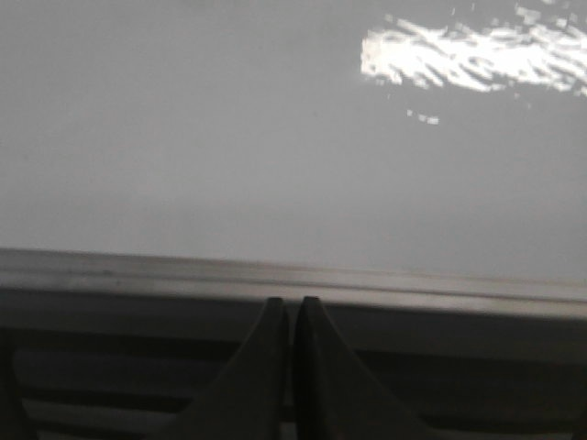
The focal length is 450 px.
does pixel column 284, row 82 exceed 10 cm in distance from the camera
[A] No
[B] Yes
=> B
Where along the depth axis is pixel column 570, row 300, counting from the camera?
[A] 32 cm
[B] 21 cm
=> B
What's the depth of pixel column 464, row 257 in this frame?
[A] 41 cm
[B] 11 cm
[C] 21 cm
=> C
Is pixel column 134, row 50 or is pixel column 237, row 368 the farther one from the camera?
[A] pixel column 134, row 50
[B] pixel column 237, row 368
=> A
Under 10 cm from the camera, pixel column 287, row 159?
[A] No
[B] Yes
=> A
